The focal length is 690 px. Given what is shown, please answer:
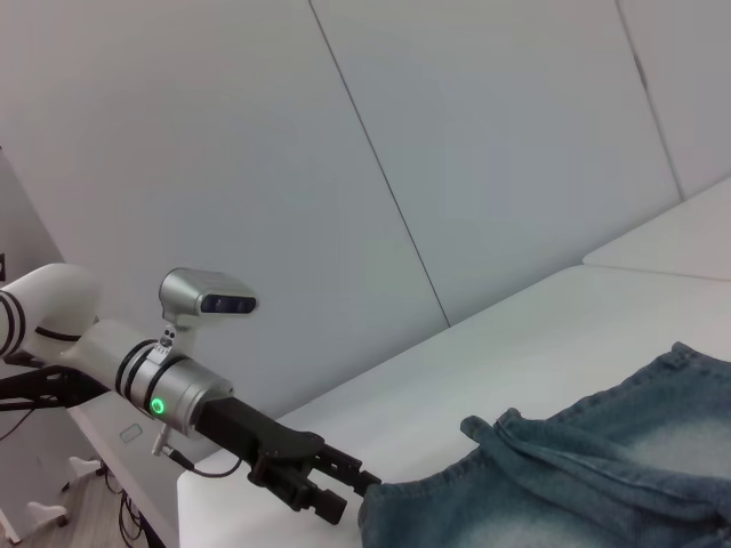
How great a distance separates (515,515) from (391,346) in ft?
1.486

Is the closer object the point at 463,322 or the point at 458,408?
the point at 458,408

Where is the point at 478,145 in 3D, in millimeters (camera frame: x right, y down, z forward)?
(138, -171, 906)

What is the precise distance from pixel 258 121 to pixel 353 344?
11.99 inches

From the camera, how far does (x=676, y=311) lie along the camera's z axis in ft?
2.198

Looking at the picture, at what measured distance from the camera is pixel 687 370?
0.543 m

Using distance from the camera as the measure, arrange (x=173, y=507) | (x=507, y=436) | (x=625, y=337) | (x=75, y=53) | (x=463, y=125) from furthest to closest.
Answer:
(x=173, y=507), (x=463, y=125), (x=75, y=53), (x=625, y=337), (x=507, y=436)

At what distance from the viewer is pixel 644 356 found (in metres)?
0.611

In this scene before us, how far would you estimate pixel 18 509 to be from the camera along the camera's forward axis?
2.810m

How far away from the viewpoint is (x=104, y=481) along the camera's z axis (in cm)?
292.8

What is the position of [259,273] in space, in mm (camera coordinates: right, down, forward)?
(-140, -3, 859)

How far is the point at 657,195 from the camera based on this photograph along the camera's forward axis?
97.5 cm

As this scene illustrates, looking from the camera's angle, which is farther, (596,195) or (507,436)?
(596,195)

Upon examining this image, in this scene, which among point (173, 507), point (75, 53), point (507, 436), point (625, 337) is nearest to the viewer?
point (507, 436)

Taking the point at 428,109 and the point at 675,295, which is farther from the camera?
the point at 428,109

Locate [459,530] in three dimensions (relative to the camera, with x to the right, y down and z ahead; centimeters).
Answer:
(6.0, 17.6, 48.2)

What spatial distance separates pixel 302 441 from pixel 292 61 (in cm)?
48.7

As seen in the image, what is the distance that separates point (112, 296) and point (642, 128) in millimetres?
724

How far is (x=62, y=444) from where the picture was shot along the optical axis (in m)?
2.871

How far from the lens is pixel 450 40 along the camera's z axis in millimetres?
880

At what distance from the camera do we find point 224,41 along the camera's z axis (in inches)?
32.17

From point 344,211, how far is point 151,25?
30.8cm

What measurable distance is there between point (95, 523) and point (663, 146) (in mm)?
2345
